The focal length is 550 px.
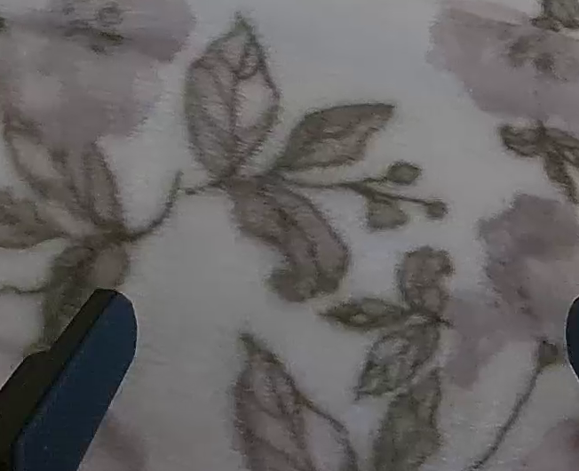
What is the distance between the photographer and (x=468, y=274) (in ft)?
0.468

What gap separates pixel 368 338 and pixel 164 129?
0.076 meters

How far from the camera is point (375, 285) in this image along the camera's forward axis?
141 mm

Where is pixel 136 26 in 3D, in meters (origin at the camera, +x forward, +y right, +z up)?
(0.141, -0.044, 0.057)

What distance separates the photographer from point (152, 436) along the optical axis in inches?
5.15

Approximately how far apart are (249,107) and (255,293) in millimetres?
49

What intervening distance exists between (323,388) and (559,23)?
0.138 meters

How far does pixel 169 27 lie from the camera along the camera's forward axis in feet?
0.464

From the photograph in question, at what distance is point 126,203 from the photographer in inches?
5.43

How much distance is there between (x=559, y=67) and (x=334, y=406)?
0.114m

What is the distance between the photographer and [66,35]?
0.141 metres

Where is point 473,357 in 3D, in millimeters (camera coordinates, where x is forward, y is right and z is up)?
(140, 49, -34)

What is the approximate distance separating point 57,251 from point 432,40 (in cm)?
11.5

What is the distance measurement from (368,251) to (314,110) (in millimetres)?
40

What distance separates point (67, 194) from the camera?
137 millimetres

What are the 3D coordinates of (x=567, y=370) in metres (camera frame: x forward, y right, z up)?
(0.142, 0.079, -0.042)

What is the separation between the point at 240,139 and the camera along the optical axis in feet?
0.465

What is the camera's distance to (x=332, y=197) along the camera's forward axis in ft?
0.466
